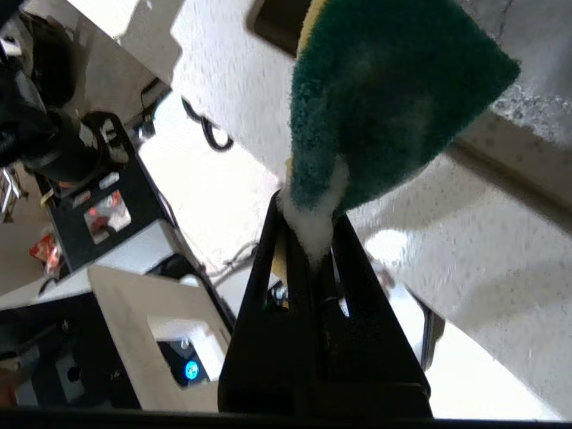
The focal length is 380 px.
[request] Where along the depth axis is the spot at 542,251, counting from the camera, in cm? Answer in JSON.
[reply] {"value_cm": 26.4}
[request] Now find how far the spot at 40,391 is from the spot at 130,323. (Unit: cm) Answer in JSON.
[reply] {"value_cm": 6.3}
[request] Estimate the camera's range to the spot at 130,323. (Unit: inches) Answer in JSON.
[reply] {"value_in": 10.1}
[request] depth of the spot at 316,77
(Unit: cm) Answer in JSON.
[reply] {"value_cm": 8.9}
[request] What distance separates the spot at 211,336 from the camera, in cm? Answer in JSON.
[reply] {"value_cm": 42.2}
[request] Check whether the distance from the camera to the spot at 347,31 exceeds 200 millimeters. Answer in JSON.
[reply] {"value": false}
